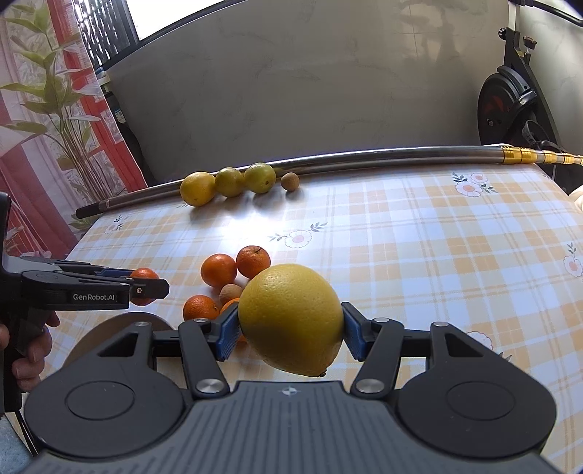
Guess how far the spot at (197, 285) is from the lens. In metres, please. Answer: ~0.294 metres
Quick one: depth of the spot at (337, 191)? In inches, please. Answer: ~14.4 inches
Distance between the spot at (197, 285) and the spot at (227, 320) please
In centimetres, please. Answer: ~20.4 centimetres
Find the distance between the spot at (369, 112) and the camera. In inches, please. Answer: ~48.1 inches
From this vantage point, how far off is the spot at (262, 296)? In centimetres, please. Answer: ~11.2 centimetres
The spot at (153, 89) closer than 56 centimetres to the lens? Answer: no
